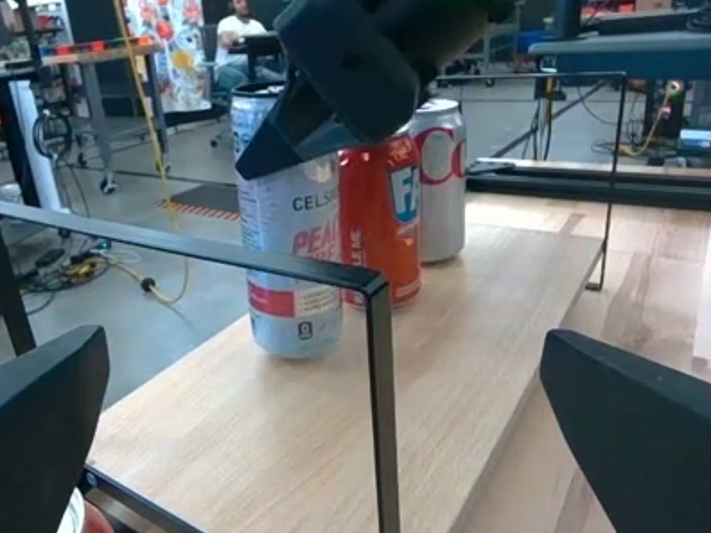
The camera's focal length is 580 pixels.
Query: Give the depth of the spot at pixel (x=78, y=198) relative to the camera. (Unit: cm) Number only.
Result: 366.5
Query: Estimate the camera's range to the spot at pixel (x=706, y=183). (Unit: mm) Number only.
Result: 704
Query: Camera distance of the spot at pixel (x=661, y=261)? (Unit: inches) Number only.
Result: 21.8
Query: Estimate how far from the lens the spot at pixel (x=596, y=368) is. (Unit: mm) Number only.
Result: 99
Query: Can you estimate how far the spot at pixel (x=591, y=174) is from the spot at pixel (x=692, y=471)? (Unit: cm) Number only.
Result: 71.8
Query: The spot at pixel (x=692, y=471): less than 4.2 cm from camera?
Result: no
